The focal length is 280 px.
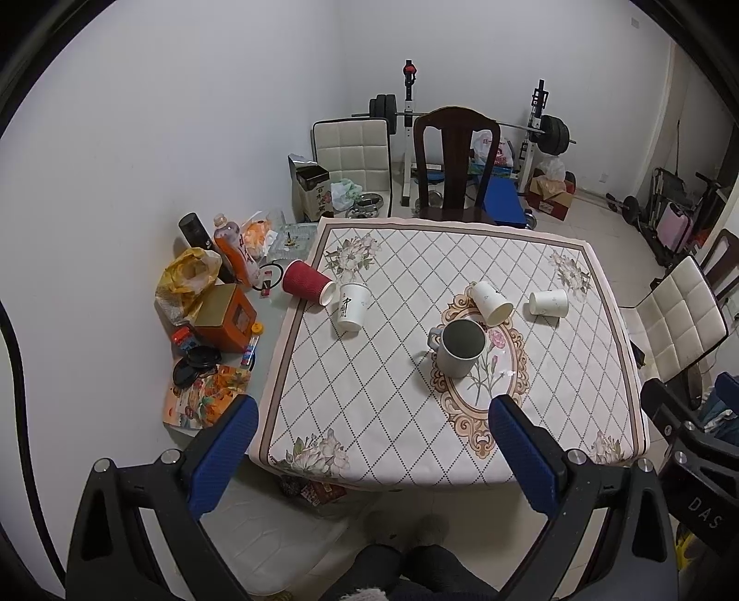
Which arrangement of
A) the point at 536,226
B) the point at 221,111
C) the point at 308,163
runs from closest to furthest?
1. the point at 221,111
2. the point at 308,163
3. the point at 536,226

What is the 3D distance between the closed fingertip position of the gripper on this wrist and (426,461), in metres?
0.409

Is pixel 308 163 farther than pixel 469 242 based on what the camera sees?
Yes

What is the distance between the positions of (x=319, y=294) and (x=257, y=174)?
0.587m

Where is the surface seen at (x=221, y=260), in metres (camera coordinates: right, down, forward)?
(-0.349, -0.124, 0.586)

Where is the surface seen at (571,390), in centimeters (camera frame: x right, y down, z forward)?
(43.6, 16.9, 49.0)

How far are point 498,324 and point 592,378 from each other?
276 mm

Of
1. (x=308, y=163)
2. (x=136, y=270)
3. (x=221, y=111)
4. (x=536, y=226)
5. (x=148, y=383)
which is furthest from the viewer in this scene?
(x=536, y=226)

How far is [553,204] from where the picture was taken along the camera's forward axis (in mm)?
1836

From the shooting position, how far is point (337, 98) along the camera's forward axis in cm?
151.7

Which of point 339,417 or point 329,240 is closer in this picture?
point 339,417

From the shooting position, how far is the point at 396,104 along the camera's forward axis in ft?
5.765

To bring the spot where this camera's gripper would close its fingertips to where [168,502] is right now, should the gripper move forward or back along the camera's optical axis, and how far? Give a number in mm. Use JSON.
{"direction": "back", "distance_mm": 82}

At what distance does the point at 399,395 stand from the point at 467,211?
1.165 m

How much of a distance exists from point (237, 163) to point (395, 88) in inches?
65.87

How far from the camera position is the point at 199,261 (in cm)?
55.4

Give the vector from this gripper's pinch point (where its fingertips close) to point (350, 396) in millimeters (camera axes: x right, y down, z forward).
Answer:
(-41, 128, 408)

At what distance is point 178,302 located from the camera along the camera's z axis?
0.535m

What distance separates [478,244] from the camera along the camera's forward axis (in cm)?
74.5

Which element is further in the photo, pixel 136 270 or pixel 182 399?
pixel 182 399

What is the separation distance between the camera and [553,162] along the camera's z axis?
163.2cm

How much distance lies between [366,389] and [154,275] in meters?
0.534

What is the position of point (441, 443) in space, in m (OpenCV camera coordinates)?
(0.128, 0.238, 0.471)

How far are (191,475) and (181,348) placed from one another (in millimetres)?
632

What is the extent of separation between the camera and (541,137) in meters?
1.534

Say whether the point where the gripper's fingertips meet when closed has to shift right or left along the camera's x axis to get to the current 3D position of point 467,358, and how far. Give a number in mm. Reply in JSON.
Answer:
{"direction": "right", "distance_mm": 165}

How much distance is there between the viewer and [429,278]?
0.690 m
